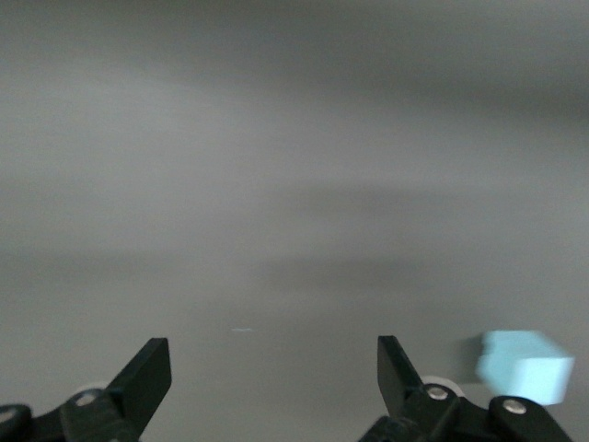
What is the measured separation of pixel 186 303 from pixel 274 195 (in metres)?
0.161

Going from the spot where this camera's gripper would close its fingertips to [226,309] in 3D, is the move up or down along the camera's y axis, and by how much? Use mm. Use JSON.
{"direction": "down", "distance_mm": 36}

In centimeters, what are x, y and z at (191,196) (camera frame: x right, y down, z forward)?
(-11.2, -3.0, 37.9)

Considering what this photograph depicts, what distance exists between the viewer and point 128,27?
335 millimetres

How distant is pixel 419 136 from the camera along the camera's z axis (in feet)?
1.242

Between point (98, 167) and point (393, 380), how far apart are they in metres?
0.357

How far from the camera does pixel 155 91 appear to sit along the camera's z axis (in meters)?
0.350

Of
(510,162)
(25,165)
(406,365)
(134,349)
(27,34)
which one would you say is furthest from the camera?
(134,349)

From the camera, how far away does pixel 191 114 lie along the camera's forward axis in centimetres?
35.8

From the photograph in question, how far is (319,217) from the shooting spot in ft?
1.292

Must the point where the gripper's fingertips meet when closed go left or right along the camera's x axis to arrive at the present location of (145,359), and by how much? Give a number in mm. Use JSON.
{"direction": "left", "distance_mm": 46}

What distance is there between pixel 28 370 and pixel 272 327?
0.293 metres

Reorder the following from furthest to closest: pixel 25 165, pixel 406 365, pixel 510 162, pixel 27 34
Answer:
pixel 510 162 > pixel 25 165 > pixel 27 34 > pixel 406 365

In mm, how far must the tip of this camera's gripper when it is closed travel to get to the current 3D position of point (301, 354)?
288

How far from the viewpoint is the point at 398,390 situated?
4.65 inches

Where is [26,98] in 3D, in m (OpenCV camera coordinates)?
(-0.264, -0.123, 0.345)

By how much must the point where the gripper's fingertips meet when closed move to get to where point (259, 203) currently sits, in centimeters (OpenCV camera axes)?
(-3.0, -8.6, 22.1)

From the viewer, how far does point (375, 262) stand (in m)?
0.412

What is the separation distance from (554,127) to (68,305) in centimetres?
57.5

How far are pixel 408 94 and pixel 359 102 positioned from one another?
5.2 cm

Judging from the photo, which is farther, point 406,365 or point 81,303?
point 81,303

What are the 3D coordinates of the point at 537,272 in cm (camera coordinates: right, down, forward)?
(29.2, 5.7, 42.9)

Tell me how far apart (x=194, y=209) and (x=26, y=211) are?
0.175 m

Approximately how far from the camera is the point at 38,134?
0.353 metres

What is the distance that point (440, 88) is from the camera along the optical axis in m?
0.367

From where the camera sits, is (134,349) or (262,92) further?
(134,349)

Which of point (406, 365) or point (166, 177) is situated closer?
point (406, 365)
